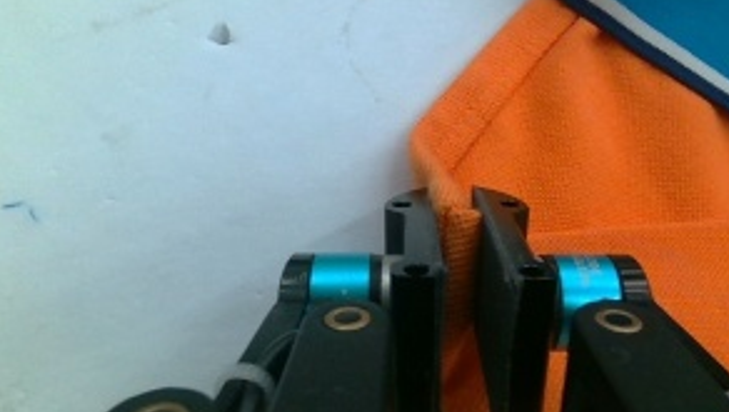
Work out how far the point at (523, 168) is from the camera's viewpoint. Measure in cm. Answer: roughly 11.4 centimeters
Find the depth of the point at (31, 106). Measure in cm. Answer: roughly 11.8 centimeters
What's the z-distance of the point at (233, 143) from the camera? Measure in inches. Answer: roughly 4.7 inches
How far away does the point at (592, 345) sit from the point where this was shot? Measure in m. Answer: roughly 0.064 meters
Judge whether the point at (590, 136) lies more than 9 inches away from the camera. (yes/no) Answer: no
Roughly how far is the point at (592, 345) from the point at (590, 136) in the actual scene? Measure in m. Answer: roughly 0.069 meters
